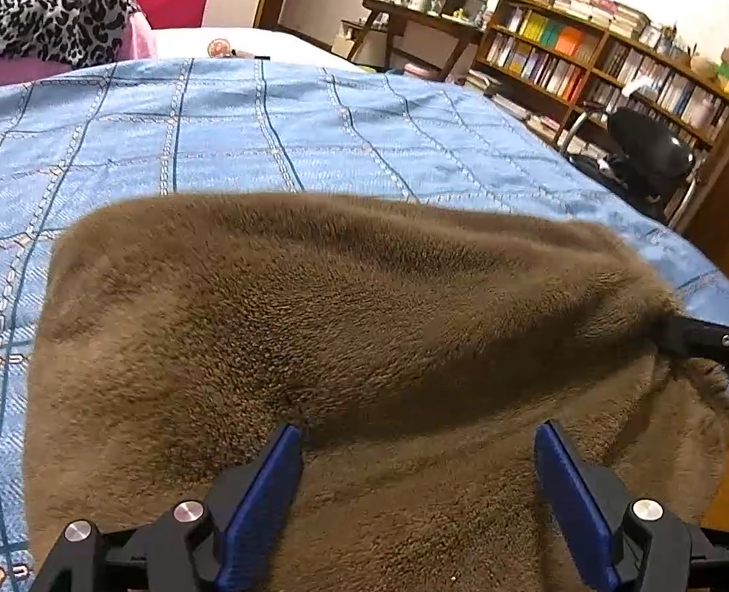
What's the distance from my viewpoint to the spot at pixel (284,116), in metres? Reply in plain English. Its depth is about 0.56 m.
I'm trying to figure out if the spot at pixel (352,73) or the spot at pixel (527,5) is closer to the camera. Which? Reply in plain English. Going with the spot at pixel (352,73).
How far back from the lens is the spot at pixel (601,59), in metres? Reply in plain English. Roughly 1.72 m.
